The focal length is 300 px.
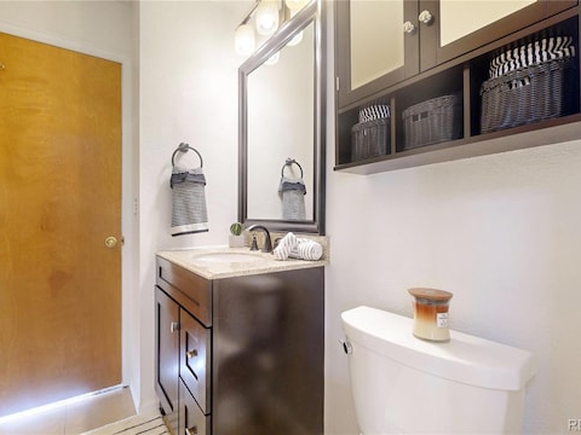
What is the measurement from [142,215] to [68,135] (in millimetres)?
632

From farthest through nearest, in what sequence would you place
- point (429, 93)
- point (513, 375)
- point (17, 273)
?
1. point (17, 273)
2. point (429, 93)
3. point (513, 375)

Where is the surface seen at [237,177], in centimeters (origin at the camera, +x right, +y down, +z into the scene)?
(-35, -26, 191)

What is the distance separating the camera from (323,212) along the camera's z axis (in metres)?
1.37

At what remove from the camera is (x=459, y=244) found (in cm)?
94

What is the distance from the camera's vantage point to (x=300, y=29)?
1476 millimetres

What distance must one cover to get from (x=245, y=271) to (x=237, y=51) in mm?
1281

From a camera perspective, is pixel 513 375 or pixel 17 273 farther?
pixel 17 273

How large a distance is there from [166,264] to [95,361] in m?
0.88

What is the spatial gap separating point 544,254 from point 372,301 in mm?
527

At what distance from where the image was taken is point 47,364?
5.12ft

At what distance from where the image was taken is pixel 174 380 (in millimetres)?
1316

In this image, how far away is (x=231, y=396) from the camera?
42.0 inches

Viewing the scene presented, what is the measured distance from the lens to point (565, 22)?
0.66m

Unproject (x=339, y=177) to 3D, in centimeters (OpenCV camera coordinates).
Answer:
(20, -17, 132)

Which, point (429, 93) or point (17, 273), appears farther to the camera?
point (17, 273)

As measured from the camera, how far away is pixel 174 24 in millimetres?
1687

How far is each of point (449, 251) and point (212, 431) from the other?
0.98 meters

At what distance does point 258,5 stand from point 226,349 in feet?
5.53

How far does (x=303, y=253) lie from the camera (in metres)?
1.33

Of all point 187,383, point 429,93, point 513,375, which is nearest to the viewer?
point 513,375

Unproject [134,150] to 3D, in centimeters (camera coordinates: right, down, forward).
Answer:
(-91, -39, 168)
